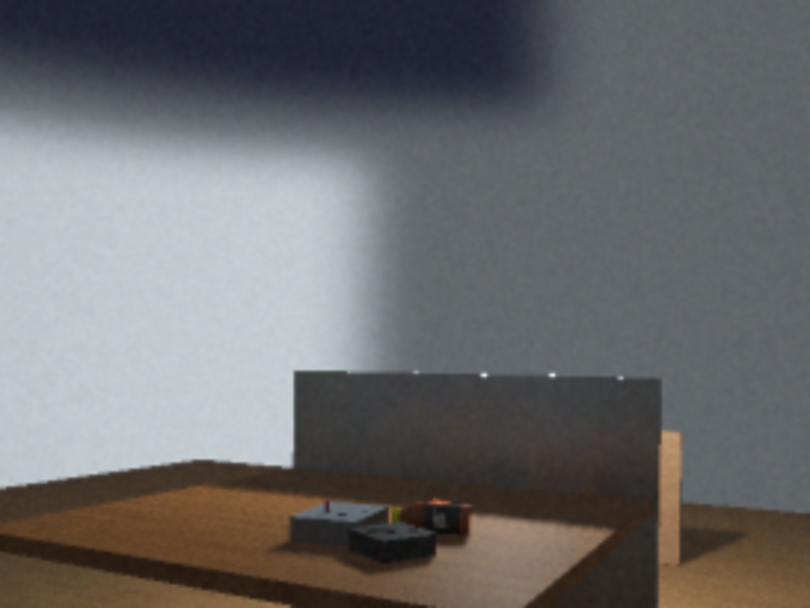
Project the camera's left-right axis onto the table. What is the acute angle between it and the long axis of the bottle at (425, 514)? ~8°
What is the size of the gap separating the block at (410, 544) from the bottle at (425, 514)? ~51 millimetres
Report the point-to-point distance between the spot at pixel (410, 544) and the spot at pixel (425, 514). ~156 millimetres
